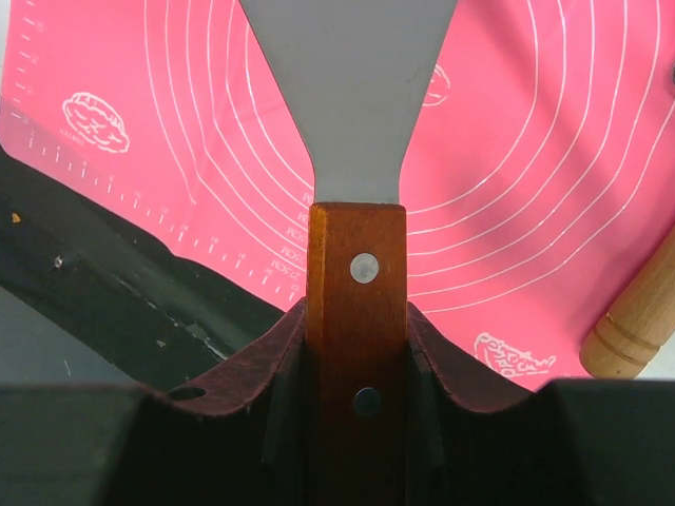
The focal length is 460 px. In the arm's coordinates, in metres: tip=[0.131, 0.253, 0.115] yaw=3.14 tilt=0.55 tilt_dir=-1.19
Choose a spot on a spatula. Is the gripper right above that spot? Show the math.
Spatula: pixel (350, 50)
Going straight down, the gripper lands at: (403, 216)
Offset right in the picture ≈ 0.004 m
Offset up in the picture ≈ 0.076 m
Picture right, in the arm's axes = (cos(yaw), sin(yaw)) = (cos(3.14), sin(3.14)) = (-1.000, 0.002)
Picture up, in the arm's axes = (-sin(yaw), cos(yaw)) = (-0.002, -1.000)
Move = offset right × picture right + offset up × picture up = 0.004 × (-1.000, 0.002) + 0.076 × (-0.002, -1.000) = (-0.004, -0.076) m
Goal = tip + move = (0.131, 0.253) + (-0.004, -0.076) = (0.127, 0.177) m
Length of the move = √((-0.004)² + (-0.076)²) = 0.076 m
Lined up (within 0.02 m)? 0.076 ≥ 0.02, so no
